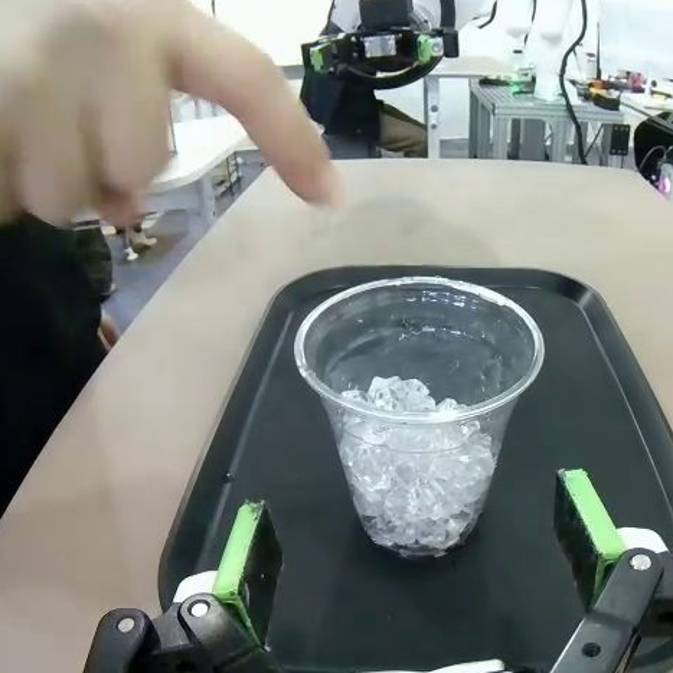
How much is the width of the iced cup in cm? Approximately 8.2 cm.
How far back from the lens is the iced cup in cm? About 24.3 cm.
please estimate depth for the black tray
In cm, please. Maybe 21.5 cm.
